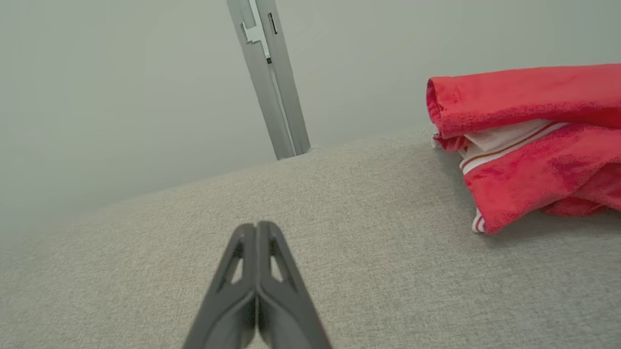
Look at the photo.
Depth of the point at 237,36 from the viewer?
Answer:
around 26.8 inches
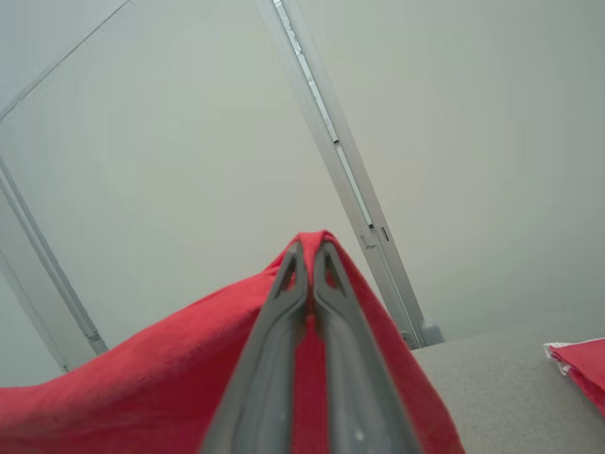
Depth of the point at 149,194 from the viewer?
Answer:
around 33.7 inches
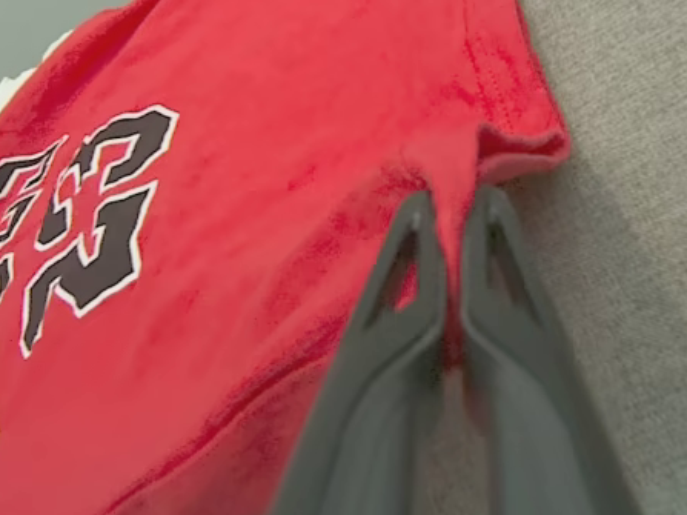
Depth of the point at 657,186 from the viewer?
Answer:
around 6.4 inches
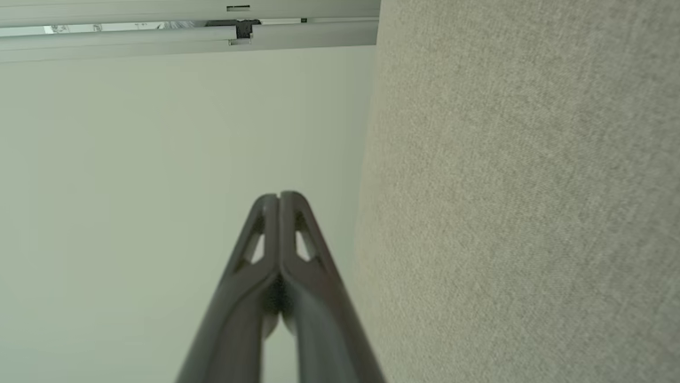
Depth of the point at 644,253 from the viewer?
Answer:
around 6.1 inches
